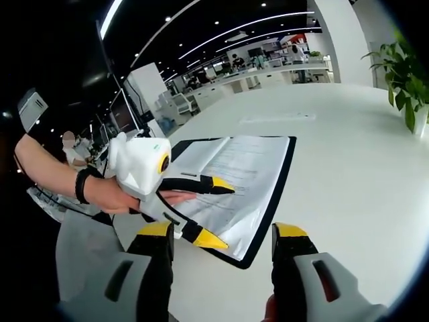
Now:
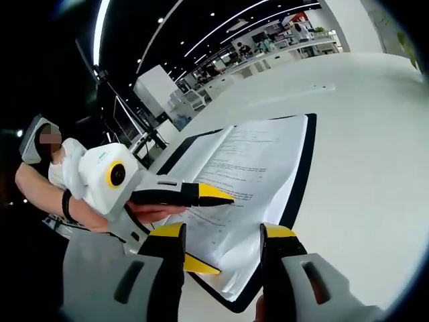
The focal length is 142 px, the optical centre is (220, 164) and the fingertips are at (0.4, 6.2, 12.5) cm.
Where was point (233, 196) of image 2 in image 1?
[234, 188]
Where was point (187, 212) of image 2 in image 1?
[195, 199]
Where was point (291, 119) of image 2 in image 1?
[278, 138]
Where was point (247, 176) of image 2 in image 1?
[244, 175]
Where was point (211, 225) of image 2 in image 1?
[217, 207]
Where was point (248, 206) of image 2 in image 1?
[246, 195]
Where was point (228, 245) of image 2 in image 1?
[234, 222]
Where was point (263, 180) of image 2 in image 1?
[256, 180]
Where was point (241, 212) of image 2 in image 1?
[241, 200]
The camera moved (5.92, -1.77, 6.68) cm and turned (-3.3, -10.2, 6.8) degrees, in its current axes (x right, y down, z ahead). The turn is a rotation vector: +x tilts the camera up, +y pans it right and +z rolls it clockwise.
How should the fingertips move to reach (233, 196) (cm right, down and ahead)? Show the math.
Same point in image 1: (234, 188)
Lens distortion: small
With the camera's turn undone = (234, 188) rotated by (3.3, 10.2, -6.8) degrees = (262, 177)
Parallax in x = 262 - 233 = 29 px
Pixels from centre = 262 - 220 = 42 px
Depth = (focal length × move right - pixels from centre × move ahead) / parallax = (142 × 5.92 - 42 × 6.68) / 29 = (840.64 - 280.56) / 29 = 560.08 / 29 = 19.3 cm
Right of the camera ≈ 1.9 cm
Down from the camera ≈ 4.6 cm
From the fingertips = (right, down, depth) - fingertips = (1.9, 4.6, 19.3) - (0.4, 6.2, 12.5) = (1.5, -1.6, 6.8) cm
Would closing now pinch that exact spot? no
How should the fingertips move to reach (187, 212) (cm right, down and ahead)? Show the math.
Same point in image 1: (195, 199)
Lens distortion: small
With the camera's turn undone = (195, 199) rotated by (3.3, 10.2, -6.8) degrees = (224, 191)
Parallax in x = 224 - 187 = 37 px
Pixels from centre = 224 - 220 = 4 px
Depth = (focal length × move right - pixels from centre × move ahead) / parallax = (142 × 5.92 - 4 × 6.68) / 37 = (840.64 - 26.72) / 37 = 813.92 / 37 = 22.0 cm
Right of the camera ≈ -5.4 cm
Down from the camera ≈ 7.9 cm
From the fingertips = (right, down, depth) - fingertips = (-5.4, 7.9, 22.0) - (0.4, 6.2, 12.5) = (-5.8, 1.7, 9.5) cm
Would closing now pinch that exact spot? no
